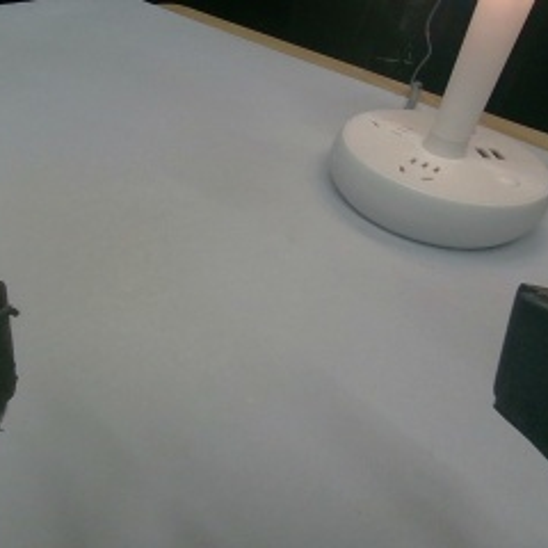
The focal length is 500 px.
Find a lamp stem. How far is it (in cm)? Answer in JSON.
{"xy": [466, 81], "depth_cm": 24.7}
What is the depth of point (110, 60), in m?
0.431
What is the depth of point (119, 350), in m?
0.187
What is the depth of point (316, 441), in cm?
16.4
